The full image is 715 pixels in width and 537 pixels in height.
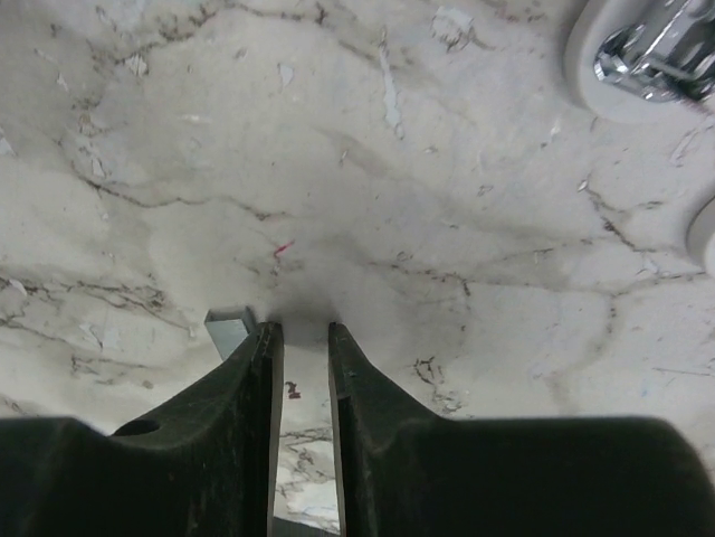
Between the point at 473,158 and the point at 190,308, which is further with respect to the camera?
the point at 190,308

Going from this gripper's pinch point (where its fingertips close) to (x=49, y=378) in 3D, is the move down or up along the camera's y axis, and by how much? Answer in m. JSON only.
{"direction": "down", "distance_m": 0.021}

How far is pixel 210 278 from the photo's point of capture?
13.9cm

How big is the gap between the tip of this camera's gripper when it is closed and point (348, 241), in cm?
3.6

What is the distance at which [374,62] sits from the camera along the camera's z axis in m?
0.102

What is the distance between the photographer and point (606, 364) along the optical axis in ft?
0.506

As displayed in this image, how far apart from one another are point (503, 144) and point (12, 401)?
0.653 ft

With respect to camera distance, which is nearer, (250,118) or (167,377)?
(250,118)

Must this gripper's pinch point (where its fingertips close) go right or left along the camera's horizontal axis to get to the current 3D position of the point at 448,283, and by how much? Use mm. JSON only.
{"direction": "right", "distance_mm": 42}

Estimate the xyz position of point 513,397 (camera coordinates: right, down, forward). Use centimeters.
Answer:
(5.2, 4.3, 16.5)

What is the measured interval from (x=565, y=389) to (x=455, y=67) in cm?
11.1

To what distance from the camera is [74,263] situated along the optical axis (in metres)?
0.137

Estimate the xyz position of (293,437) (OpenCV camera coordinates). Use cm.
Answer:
(-2.5, 6.5, 18.6)

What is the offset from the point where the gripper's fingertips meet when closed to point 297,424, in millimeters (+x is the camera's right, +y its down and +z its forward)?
(-6, 39, 32)

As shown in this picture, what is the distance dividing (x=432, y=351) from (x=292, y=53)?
96 mm

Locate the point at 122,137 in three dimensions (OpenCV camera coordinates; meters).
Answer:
(-0.057, -0.032, 0.113)

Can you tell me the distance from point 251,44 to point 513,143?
0.201 ft

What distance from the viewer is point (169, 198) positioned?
123 millimetres

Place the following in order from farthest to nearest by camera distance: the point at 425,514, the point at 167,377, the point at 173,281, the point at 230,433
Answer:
the point at 167,377, the point at 173,281, the point at 230,433, the point at 425,514

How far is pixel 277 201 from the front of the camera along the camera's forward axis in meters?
0.123

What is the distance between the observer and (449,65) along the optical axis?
4.02 inches

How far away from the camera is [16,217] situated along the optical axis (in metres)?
0.128

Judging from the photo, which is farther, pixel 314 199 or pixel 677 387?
pixel 677 387

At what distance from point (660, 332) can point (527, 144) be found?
75 mm

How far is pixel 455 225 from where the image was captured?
0.412 ft

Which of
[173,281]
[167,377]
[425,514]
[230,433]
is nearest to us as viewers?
[425,514]
